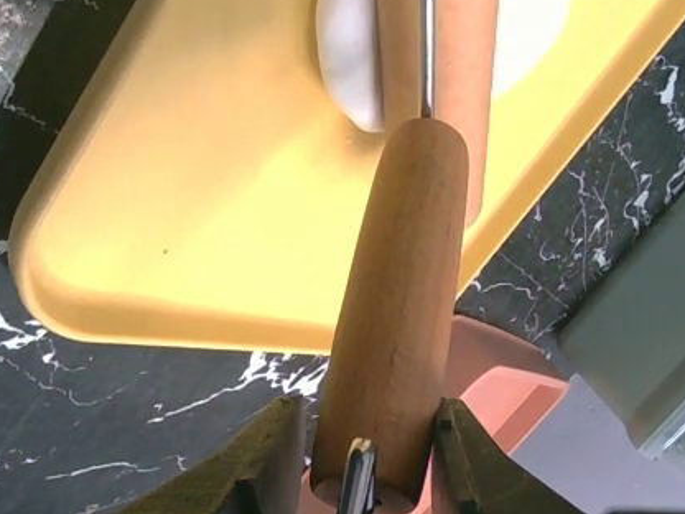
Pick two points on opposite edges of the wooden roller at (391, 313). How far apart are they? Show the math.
Physical span: about 2.2 cm
Edge pixels: (342, 304), (450, 325)
Span in pixels = sqrt((450 - 342)^2 + (325 - 304)^2) = 110 px
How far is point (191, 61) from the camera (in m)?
0.170
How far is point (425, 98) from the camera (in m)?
0.172
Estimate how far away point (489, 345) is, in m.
0.412
